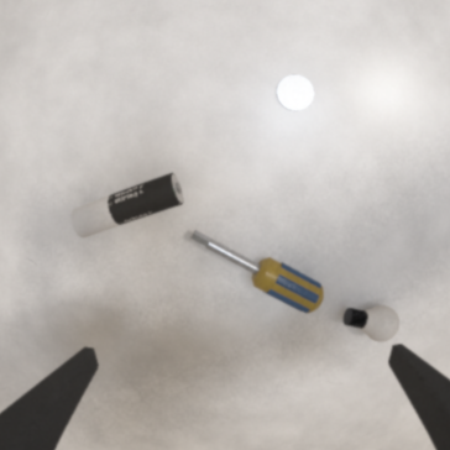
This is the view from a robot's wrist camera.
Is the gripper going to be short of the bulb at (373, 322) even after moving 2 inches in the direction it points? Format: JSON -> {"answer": true}
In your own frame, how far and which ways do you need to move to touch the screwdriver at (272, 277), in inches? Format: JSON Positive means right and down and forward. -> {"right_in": 0.6, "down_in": -0.1, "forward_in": 2.8}
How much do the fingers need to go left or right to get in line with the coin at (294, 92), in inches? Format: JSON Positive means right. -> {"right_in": 1.1}
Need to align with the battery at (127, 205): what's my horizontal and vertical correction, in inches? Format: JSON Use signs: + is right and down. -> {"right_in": -2.4, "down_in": -1.7}
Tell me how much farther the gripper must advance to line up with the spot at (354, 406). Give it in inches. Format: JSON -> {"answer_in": 3.6}
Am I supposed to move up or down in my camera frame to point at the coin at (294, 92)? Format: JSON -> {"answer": "up"}
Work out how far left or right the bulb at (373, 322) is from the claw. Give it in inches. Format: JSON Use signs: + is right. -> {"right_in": 3.2}
